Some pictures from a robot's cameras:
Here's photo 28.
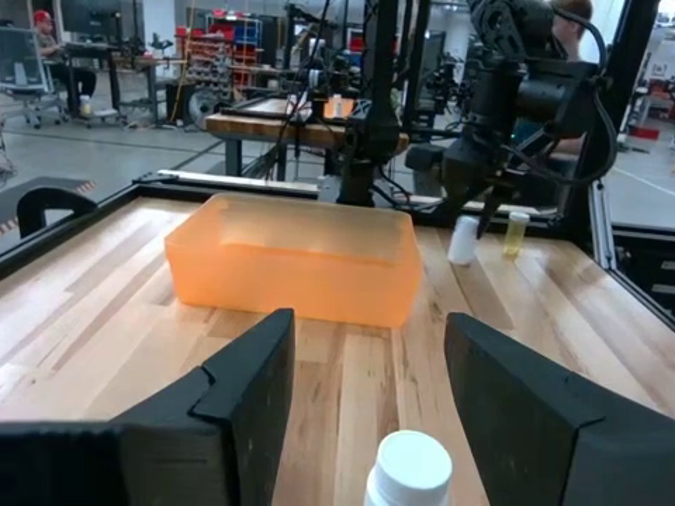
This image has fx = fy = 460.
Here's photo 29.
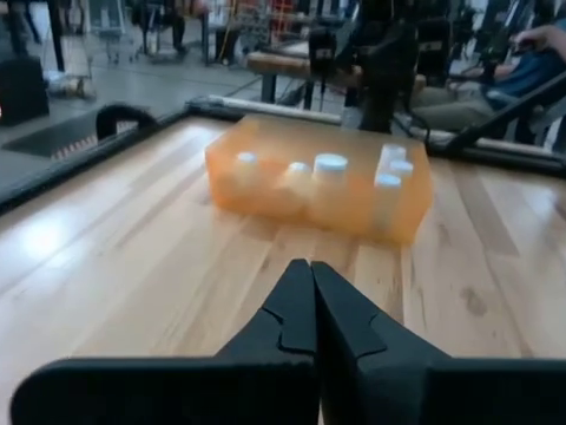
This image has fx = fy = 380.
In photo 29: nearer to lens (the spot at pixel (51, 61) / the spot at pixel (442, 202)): spot at pixel (442, 202)
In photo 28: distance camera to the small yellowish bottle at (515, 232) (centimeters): 65.9
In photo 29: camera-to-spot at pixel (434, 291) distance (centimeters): 35.6
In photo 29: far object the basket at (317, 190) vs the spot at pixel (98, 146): spot at pixel (98, 146)
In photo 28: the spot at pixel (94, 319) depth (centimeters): 42.3
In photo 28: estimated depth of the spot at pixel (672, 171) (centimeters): 420.3
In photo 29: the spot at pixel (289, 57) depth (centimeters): 170.3
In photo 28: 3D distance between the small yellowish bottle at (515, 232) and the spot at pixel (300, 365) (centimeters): 41.6
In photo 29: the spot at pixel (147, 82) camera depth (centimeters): 423.1
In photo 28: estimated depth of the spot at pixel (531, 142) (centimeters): 49.9
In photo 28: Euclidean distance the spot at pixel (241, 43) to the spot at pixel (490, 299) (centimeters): 442.9
